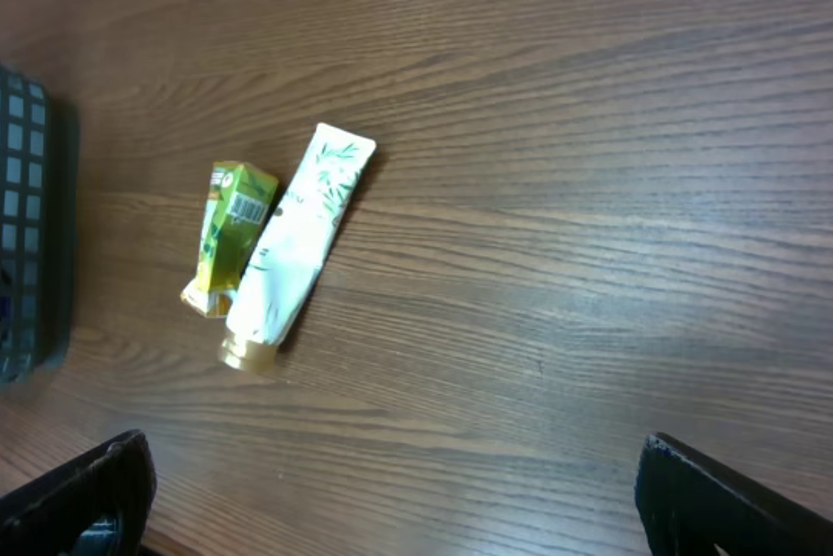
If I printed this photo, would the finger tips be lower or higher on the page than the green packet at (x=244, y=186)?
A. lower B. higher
A
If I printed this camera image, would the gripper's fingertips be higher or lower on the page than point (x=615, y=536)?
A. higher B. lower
A
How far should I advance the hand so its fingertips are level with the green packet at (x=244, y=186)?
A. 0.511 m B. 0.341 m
B
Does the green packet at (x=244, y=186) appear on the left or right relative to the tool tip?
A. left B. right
A
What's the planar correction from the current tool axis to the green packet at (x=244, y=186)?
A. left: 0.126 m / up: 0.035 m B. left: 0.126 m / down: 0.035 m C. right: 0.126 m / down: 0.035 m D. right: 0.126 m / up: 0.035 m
B
